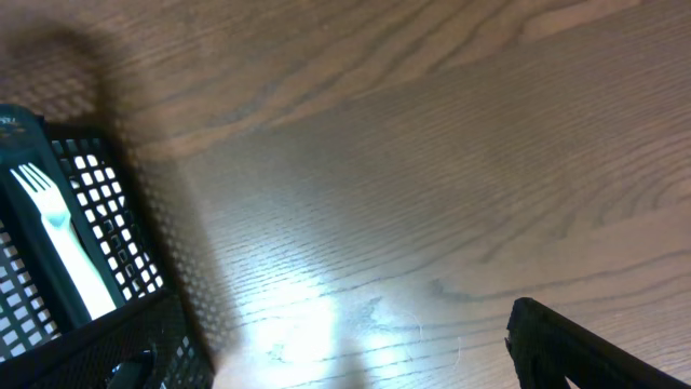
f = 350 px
**How far must the fingertips go to be at the white plastic fork located at [41, 189]? Tell me briefly.**
About 31.2 cm.

